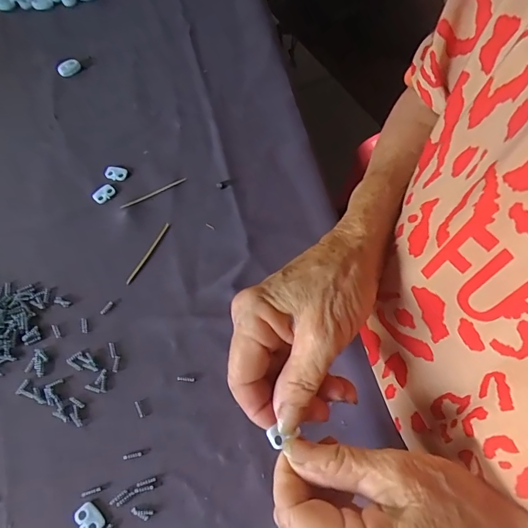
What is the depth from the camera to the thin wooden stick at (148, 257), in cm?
34.1
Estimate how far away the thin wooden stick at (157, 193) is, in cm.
36.2
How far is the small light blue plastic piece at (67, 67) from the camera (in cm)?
42.9
